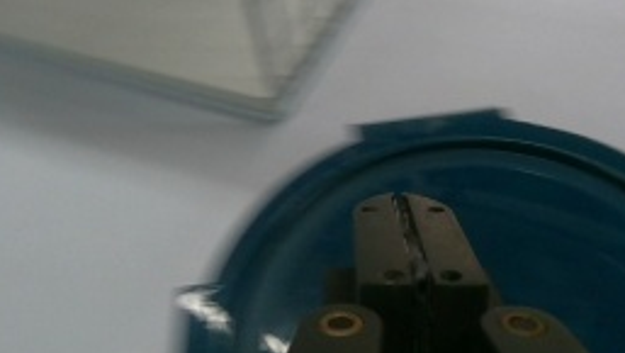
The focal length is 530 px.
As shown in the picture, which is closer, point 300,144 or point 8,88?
point 300,144

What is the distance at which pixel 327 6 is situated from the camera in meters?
0.313

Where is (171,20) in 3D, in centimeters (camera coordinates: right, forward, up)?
(-8.1, 32.1, 9.0)

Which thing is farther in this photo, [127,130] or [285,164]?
[127,130]

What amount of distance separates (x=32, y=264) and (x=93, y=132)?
0.079 m

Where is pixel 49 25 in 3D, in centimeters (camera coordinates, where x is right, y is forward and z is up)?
(-15.6, 33.4, 9.0)

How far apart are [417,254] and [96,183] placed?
0.217 meters

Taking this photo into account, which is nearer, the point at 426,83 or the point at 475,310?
the point at 475,310

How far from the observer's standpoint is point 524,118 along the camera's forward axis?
25.5 cm

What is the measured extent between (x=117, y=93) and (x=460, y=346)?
27.4 centimetres

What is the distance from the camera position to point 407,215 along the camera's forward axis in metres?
0.108

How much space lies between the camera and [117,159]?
0.275 metres

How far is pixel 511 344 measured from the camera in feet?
0.214

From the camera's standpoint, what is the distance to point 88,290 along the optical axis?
0.229 metres

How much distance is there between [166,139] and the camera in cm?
27.9

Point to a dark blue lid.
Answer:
(621, 247)

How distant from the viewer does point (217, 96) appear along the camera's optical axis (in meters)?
0.282

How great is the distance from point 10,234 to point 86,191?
0.038 m
